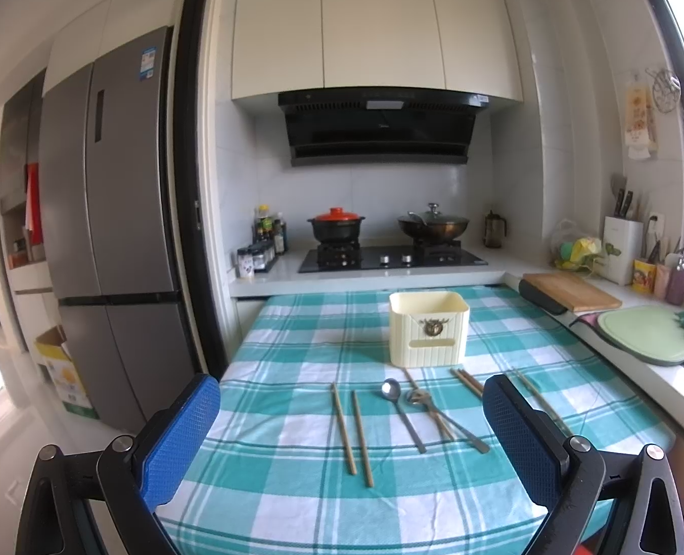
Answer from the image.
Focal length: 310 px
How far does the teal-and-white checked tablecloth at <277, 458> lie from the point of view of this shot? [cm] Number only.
40.1
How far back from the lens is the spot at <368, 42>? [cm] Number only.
101.1
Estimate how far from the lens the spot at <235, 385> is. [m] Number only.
0.587
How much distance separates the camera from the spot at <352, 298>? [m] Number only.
1.040
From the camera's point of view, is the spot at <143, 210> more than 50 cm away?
Yes
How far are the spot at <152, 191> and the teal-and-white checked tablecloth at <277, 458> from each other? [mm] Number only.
966
